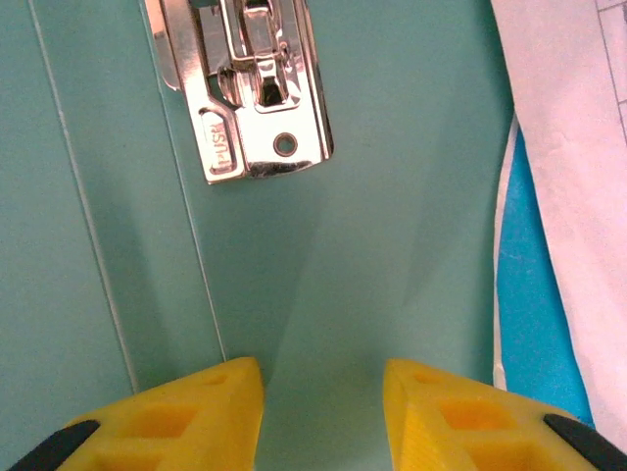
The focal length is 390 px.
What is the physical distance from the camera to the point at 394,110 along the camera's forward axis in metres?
0.096

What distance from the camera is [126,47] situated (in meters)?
0.083

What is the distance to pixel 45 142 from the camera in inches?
3.25

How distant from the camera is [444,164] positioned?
10.1 centimetres

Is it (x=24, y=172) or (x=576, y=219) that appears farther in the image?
(x=576, y=219)

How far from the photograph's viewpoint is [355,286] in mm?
100

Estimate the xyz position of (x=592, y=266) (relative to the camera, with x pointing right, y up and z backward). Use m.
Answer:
(0.079, -0.009, -0.108)

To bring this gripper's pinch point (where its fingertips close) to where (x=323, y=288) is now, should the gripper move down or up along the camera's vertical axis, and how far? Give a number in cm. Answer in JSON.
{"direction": "up", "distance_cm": 2.1}

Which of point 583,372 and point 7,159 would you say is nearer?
point 7,159

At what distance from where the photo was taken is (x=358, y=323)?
101mm

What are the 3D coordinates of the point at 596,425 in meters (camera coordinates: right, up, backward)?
(0.084, -0.056, -0.113)

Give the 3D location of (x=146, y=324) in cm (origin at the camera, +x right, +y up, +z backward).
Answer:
(-4.0, -2.1, -9.1)

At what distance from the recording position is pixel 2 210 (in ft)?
0.267

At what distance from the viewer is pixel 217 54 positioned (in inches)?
3.40

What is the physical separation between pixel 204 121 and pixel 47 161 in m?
0.035

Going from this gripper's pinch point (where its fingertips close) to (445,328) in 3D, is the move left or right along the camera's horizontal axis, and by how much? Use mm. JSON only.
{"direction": "right", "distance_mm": 34}

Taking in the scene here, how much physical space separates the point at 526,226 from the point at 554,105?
0.108 ft

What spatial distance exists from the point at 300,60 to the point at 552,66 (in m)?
0.068

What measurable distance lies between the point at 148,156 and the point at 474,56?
0.280 feet

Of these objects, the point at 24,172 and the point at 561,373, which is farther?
the point at 561,373

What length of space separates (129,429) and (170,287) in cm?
3.5

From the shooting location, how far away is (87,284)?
0.287 feet

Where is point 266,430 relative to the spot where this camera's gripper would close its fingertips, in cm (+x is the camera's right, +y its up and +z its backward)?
(-1.4, -1.5, -0.5)

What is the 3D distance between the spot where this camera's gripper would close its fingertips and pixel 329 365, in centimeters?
0.7

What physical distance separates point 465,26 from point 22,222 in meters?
0.115
